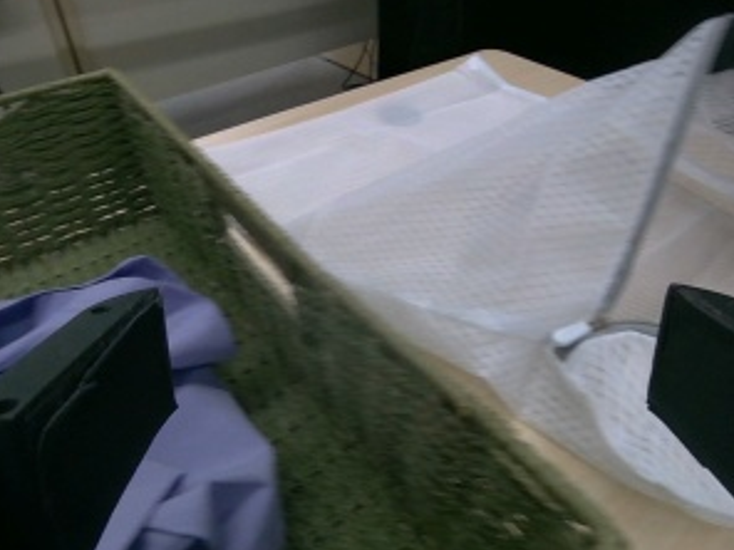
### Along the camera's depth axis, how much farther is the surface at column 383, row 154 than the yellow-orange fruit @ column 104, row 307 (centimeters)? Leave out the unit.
not visible

### Locate the lilac cloth and estimate the distance from the camera (centimeters).
column 192, row 350, 24.7 centimeters

### Give a pixel on the basket, and its distance along the optical axis in centimeters.
column 353, row 400, 24.1 centimeters

